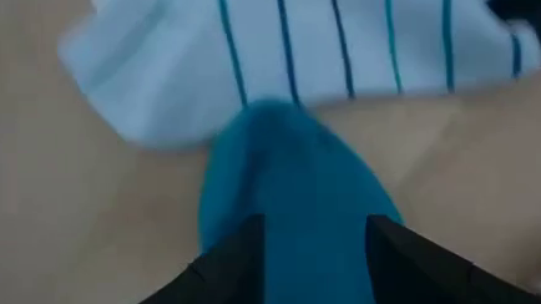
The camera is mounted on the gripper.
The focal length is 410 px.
Query: How far above or below the gripper's pointing line does the teal cloth at [302, 233] sit in the in-hand camera? [inches] Reply in plain English.
Result: Should be 0.8 inches down.
Query: Moving forward 0.6 inches along where it's aimed, does the hand stay short of the teal cloth at [302, 233]?
Result: yes
